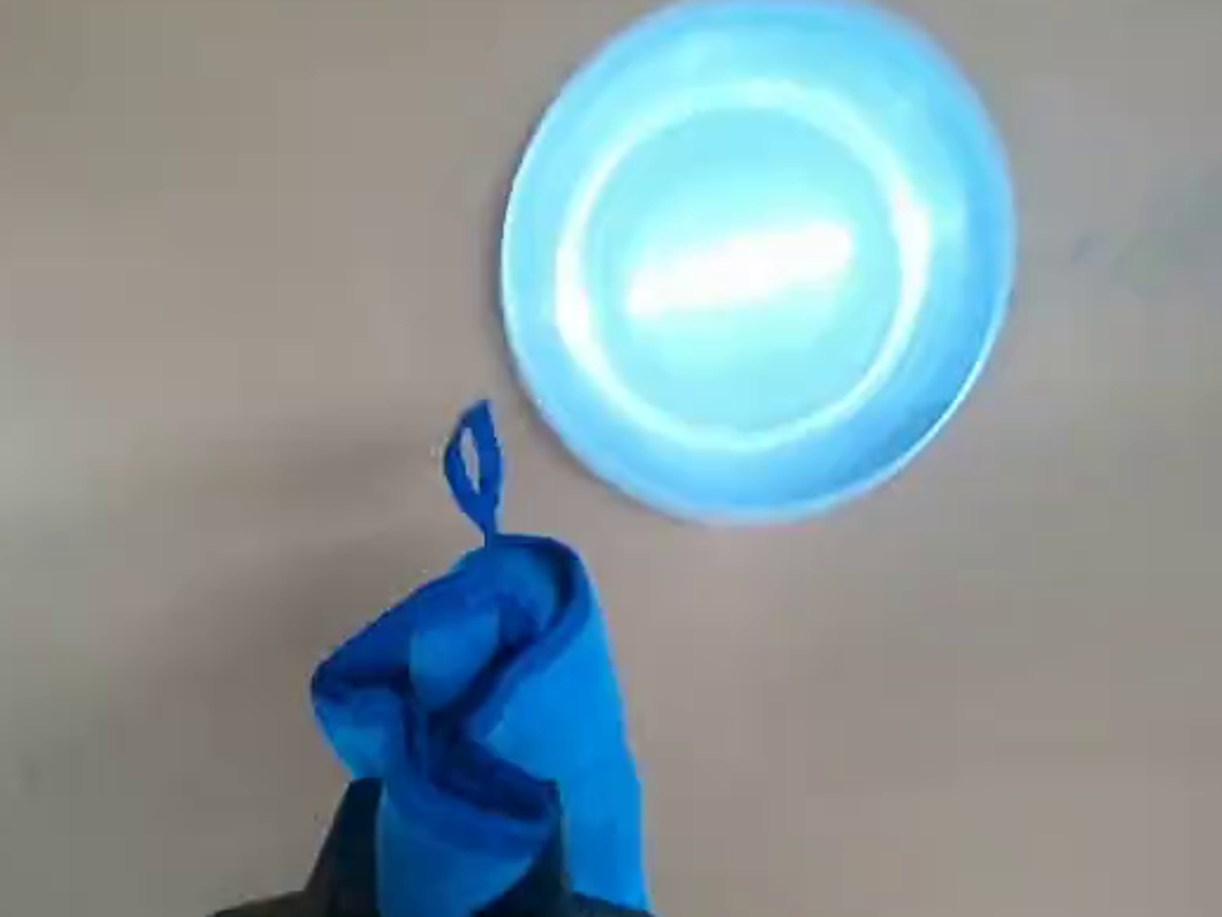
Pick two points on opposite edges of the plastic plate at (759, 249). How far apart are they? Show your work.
Physical span ≈ 19.8 cm
Edges: (501, 239), (1013, 271)
Span in the image = √((1013 - 501)² + (271 - 239)²) = 513 px
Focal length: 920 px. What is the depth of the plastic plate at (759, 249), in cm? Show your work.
Distance from the camera = focal length × physical span / span in the image = 920 × 19.8 / 513 = 35.5 cm
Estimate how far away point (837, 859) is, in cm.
42.0
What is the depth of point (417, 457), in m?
0.39
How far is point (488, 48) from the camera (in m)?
0.36
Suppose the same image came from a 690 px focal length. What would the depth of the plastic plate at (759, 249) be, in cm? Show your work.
Distance from the camera = focal length × physical span / span in the image = 690 × 19.8 / 513 = 26.6 cm
